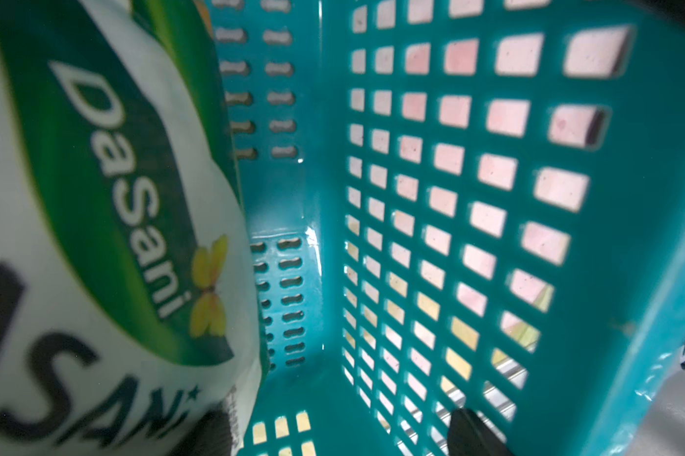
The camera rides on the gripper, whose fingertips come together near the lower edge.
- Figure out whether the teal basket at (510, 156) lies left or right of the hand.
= right
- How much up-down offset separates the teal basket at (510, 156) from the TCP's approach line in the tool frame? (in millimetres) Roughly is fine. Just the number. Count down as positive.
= -67
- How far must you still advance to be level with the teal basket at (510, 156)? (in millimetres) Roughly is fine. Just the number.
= 30
